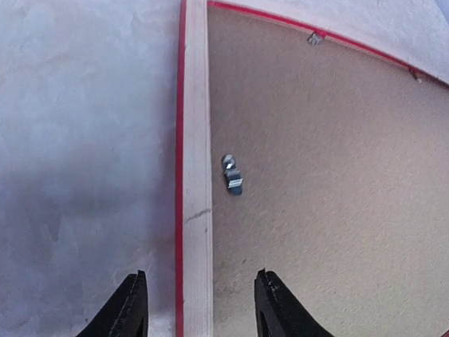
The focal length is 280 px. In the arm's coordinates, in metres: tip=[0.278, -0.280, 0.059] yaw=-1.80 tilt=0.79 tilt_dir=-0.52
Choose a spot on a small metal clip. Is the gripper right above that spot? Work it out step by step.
Small metal clip: at (231, 172)
Going straight down, the gripper lands at: (179, 270)
Offset right in the image ≈ 0.031 m
Offset up in the image ≈ 0.051 m
Image right, in the arm's axes = (cos(yaw), sin(yaw)) = (cos(-1.80), sin(-1.80)) = (-0.227, -0.974)
Image up, in the arm's axes = (-sin(yaw), cos(yaw)) = (0.974, -0.227)
Move = offset right × image right + offset up × image up = 0.031 × (-0.227, -0.974) + 0.051 × (0.974, -0.227) = (0.043, -0.042) m
Goal = tip + move = (0.278, -0.280) + (0.043, -0.042) = (0.321, -0.322) m
Length of the move = √(0.043² + (-0.042)²) = 0.060 m
Lined up (within 0.02 m)? 0.060 ≥ 0.02, so no
